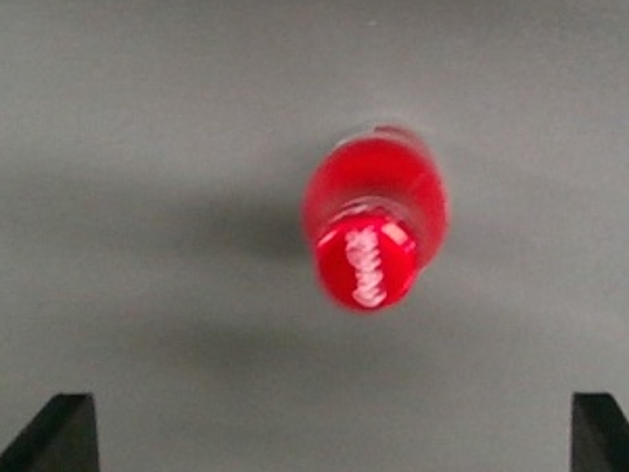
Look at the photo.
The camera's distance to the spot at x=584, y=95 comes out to 14.5 inches.
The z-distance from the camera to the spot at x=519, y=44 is 14.5 inches.
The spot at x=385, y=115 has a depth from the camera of 14.9 inches.
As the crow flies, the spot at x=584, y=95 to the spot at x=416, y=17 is 3.4 inches.
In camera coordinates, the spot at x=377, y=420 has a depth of 16.0 inches.
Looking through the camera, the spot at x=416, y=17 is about 14.5 inches away.
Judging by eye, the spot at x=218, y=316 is 15.9 inches from the camera.
